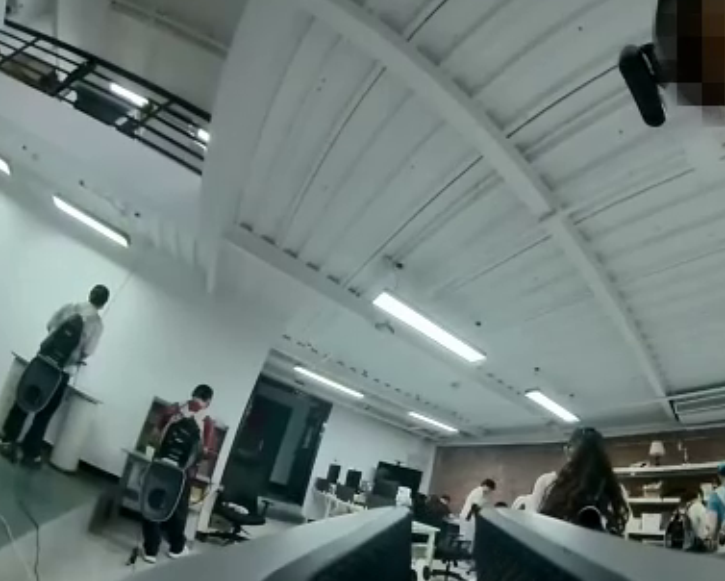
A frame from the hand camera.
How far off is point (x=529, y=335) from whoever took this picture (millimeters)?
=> 2546 mm.
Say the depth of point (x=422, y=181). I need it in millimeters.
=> 1906 mm.
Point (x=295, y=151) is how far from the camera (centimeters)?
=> 206.6 cm.
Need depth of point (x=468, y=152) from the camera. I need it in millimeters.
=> 1655 mm.
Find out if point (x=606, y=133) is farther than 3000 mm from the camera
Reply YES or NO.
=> NO.
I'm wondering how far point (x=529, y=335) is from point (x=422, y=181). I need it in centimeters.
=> 181.2 cm.
